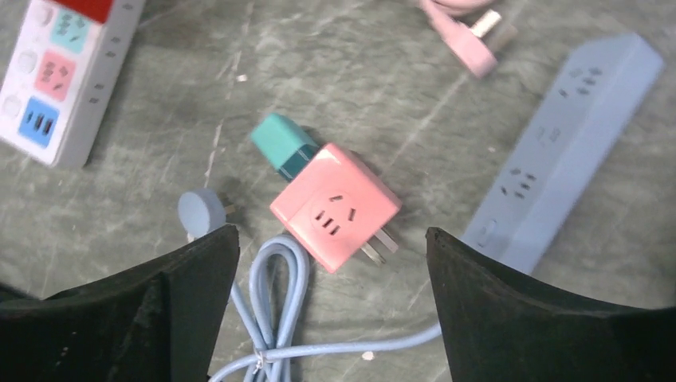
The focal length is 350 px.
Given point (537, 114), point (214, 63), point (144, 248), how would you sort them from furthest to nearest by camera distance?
point (144, 248) → point (214, 63) → point (537, 114)

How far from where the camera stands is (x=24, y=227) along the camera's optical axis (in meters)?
0.337

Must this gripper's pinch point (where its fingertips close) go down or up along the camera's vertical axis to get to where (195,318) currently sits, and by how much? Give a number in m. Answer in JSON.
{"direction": "down", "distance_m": 0.021}

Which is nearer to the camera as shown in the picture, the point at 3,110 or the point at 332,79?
the point at 332,79

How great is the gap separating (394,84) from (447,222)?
0.360ft

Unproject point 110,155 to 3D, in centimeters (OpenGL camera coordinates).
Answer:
(-21.4, 3.1, -31.3)

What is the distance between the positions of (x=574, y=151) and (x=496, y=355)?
15.8 cm

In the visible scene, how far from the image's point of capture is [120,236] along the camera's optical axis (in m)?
0.314

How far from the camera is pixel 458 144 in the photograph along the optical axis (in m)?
0.250

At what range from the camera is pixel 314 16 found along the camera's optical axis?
26.9 cm

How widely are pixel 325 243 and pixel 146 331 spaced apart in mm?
136

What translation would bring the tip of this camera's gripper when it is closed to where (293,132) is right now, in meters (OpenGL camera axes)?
(-0.027, 0.056, -0.077)

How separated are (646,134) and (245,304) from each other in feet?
0.990

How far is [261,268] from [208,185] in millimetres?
86

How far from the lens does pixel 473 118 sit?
24.8 centimetres

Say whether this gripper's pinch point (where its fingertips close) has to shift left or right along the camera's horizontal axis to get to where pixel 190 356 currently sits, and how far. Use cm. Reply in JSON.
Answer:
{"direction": "left", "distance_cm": 4.1}

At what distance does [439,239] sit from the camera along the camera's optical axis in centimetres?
12.9

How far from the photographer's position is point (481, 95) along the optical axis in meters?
0.246

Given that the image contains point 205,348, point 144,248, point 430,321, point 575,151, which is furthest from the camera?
point 144,248

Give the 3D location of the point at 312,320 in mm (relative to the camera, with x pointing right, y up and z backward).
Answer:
(-26, -106, -279)

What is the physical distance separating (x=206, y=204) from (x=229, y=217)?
4.1 cm

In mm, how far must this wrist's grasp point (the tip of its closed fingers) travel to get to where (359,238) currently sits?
62

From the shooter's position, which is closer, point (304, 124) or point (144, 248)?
point (304, 124)

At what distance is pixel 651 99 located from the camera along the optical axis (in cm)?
22.4

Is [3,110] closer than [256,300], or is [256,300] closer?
[256,300]

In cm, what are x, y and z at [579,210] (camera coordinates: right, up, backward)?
(16.2, -1.4, -23.5)

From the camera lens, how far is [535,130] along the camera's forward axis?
0.223 m
